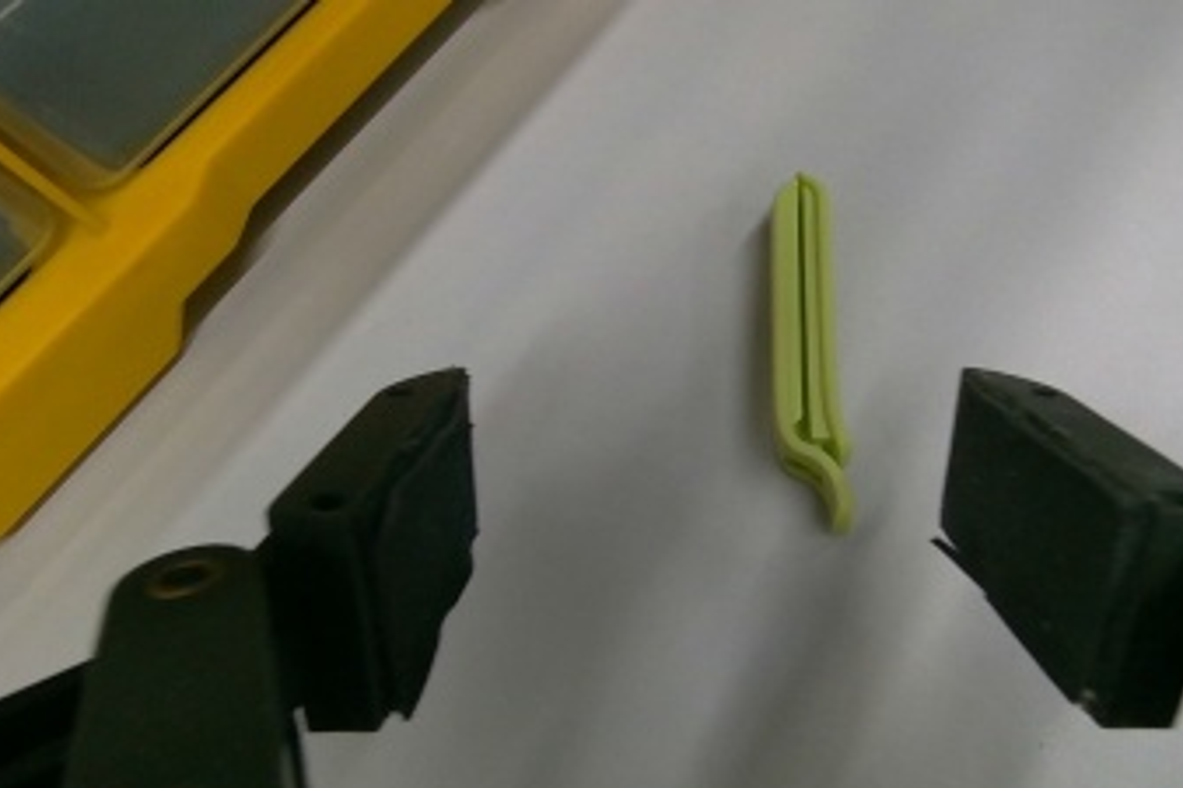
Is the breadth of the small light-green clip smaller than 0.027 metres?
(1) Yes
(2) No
(1) Yes

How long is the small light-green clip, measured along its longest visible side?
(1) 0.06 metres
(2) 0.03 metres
(1) 0.06 metres

